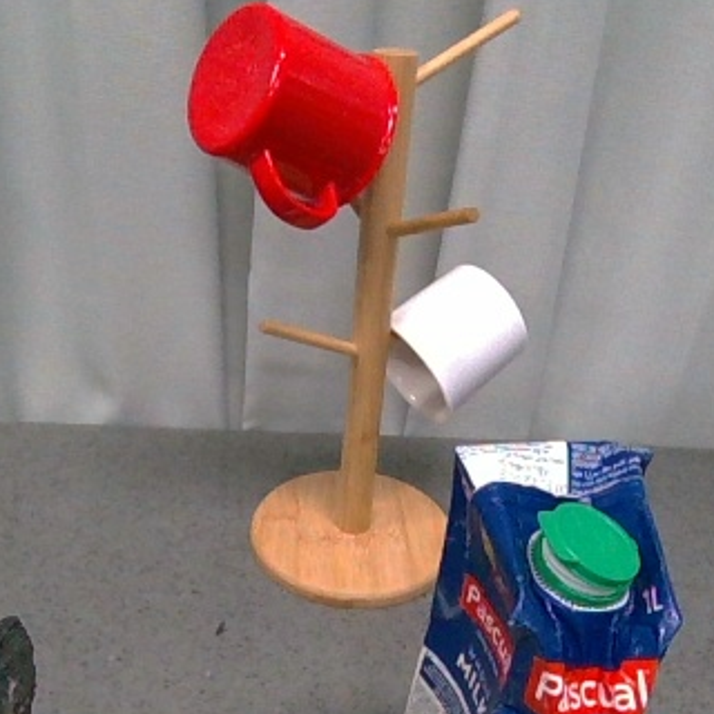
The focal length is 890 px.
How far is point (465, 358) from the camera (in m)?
0.499
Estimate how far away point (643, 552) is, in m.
0.270
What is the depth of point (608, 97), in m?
0.575
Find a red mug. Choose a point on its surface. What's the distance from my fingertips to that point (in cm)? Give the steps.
Where the fingertips would meet: at (405, 651), depth ≈ 10.2 cm
Red mug: at (288, 105), depth ≈ 37.1 cm
Ahead = object depth − fingertip depth = 37.1 − 10.2 = 26.9 cm
Right of the fingertips ≈ -2.1 cm
Down from the fingertips ≈ -17.9 cm
Straight-line distance = √(ahead² + right² + down²) = √(26.9² + (-2.1)² + (-17.9)²) = 32.4 cm
